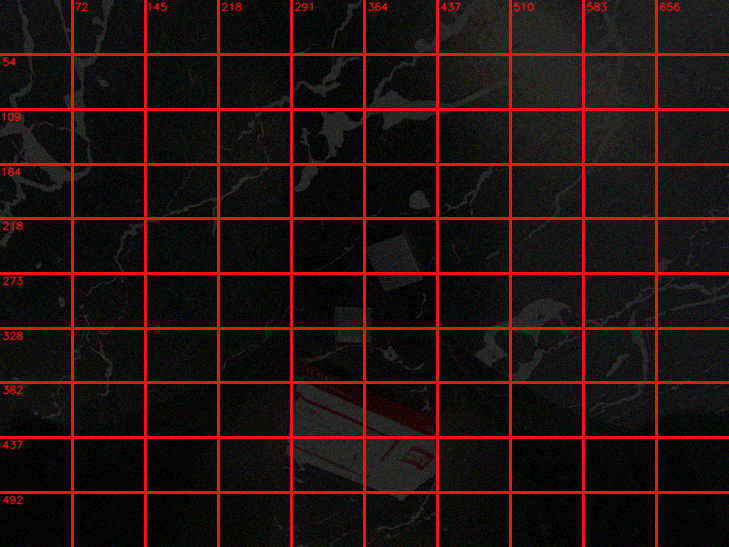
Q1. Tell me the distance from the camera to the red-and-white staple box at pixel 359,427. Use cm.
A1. Approximately 16.4 cm

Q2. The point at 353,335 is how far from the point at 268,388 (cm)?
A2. Approximately 5.7 cm

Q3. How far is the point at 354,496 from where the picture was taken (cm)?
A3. Approximately 20.4 cm

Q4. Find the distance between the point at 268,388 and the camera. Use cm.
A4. Approximately 10.2 cm

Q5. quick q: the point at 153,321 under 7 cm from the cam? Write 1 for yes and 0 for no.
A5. 0

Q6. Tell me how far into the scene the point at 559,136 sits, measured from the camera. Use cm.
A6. Approximately 11.7 cm

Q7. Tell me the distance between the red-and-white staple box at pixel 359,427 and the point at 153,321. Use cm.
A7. Approximately 8.5 cm

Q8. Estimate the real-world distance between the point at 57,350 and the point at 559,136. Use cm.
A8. Approximately 19.3 cm

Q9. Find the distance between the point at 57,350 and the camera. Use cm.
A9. Approximately 17.4 cm

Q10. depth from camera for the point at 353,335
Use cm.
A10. Approximately 15.6 cm

